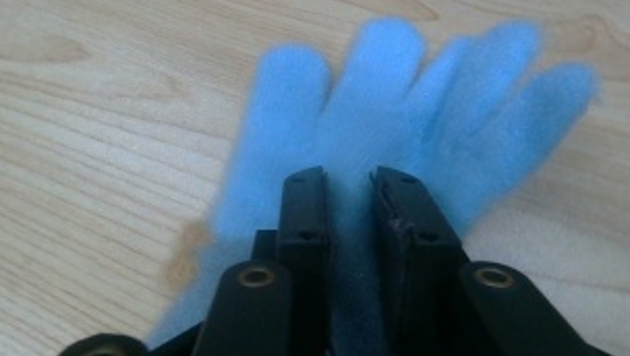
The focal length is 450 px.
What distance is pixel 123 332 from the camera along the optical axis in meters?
0.104

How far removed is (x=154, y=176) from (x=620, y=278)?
0.121m

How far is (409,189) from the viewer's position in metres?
0.090

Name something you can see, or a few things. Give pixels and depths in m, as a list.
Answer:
- fluffy blue glove (425, 96): 0.116 m

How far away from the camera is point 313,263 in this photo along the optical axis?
0.240 ft

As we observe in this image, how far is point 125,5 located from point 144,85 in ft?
0.115

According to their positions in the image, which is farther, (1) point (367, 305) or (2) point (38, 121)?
(2) point (38, 121)

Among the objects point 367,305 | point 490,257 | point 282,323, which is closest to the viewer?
point 282,323

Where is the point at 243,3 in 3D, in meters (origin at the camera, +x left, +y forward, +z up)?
(0.024, 0.149, 0.058)

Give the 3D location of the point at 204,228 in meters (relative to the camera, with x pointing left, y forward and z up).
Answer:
(0.027, 0.110, -0.013)

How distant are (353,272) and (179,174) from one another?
0.057m

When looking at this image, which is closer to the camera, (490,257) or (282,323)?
(282,323)

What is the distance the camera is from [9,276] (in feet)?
0.359

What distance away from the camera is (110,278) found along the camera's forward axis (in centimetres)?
10.9

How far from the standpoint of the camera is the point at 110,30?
0.473 feet

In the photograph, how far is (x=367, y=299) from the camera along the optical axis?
0.090 metres

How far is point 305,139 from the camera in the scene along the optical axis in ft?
0.359

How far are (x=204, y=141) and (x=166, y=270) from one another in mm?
37
